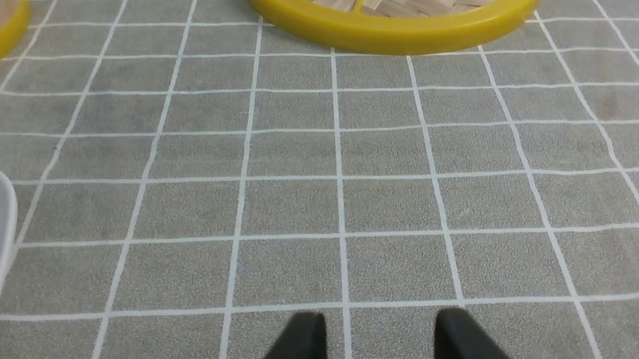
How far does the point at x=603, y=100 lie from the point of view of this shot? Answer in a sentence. I'd estimate 36.3 centimetres.
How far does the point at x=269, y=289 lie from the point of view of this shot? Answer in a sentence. I'd estimate 26.9 centimetres.
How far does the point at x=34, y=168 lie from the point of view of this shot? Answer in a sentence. I'd estimate 33.4 centimetres.
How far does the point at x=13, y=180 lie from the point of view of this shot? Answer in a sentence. I'd estimate 32.7 centimetres.
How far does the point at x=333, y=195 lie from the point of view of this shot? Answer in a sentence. I'd estimate 31.1 centimetres.
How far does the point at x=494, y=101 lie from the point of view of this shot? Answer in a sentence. I'd estimate 36.5 centimetres.
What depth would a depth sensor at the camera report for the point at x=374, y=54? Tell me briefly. Maybe 40.5 centimetres.
